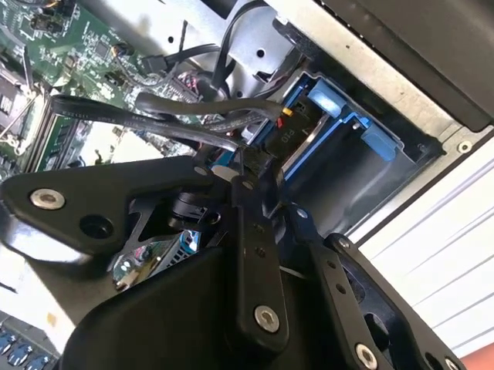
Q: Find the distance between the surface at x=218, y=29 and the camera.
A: Depth: 18.8 centimeters.
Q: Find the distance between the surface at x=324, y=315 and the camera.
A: Depth: 7.4 centimeters.
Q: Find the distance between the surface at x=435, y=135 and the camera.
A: Depth: 12.2 centimeters.
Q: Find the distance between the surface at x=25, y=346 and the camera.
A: Depth: 31.9 centimeters.
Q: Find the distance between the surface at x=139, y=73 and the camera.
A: Depth: 29.2 centimeters.
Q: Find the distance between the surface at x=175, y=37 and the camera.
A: Depth: 28.4 centimeters.
